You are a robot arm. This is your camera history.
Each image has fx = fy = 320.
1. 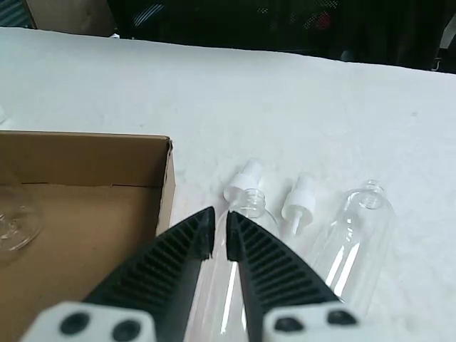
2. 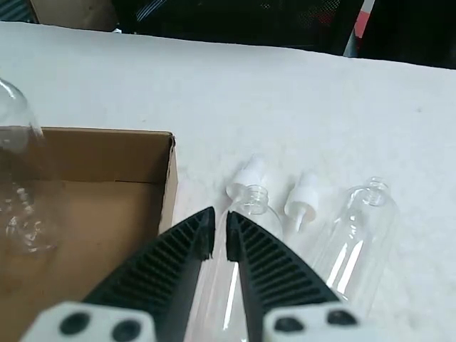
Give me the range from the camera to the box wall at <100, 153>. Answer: 25.3cm
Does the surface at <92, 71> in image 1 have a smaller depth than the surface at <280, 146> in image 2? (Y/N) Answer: N
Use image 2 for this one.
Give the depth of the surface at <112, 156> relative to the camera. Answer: 25.6cm
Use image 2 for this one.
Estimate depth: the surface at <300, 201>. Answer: 26.2cm
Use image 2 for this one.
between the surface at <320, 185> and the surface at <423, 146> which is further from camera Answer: The surface at <423, 146>
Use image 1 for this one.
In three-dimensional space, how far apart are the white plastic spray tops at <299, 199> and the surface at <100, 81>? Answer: 30.3cm
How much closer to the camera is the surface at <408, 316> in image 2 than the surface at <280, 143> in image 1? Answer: 12.3cm
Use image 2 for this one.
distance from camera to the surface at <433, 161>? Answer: 32.9cm
